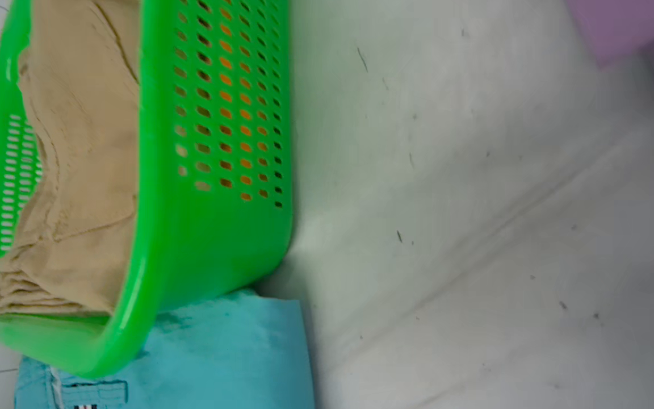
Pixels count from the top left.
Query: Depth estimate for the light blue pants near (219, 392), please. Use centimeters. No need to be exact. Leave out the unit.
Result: 19
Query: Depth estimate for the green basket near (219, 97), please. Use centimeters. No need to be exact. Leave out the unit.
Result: 17
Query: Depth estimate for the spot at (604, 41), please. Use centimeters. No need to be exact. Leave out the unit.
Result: 11
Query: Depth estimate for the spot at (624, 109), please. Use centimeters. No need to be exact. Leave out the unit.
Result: 12
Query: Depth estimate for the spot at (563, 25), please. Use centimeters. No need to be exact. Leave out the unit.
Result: 13
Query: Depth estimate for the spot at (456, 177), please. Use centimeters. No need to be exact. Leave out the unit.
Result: 15
